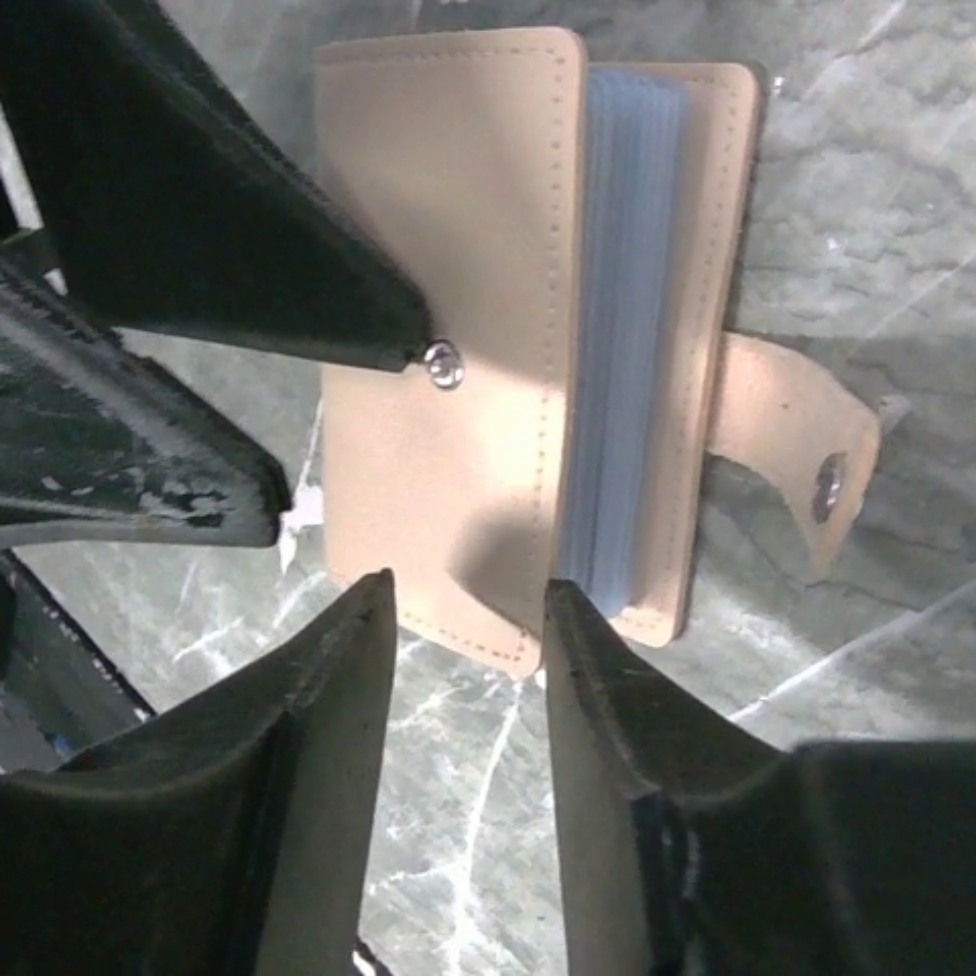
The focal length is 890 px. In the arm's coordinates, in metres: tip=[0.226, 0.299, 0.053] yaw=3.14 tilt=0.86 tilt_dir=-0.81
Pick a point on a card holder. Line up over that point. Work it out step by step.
Card holder: pixel (450, 110)
Spot straight below the gripper: (499, 579)
Offset right in the picture ≈ -0.008 m
Offset up in the picture ≈ 0.077 m
Picture right, in the arm's axes = (cos(yaw), sin(yaw)) = (cos(3.14), sin(3.14)) = (-1.000, 0.002)
Picture up, in the arm's axes = (-sin(yaw), cos(yaw)) = (-0.002, -1.000)
Move = offset right × picture right + offset up × picture up = -0.008 × (-1.000, 0.002) + 0.077 × (-0.002, -1.000) = (0.008, -0.077) m
Target = tip + move = (0.226, 0.299) + (0.008, -0.077) = (0.234, 0.222) m
Distance to move = √(0.008² + (-0.077)²) = 0.077 m
Lined up before the move (within 0.02 m)? 0.077 ≥ 0.02, so no
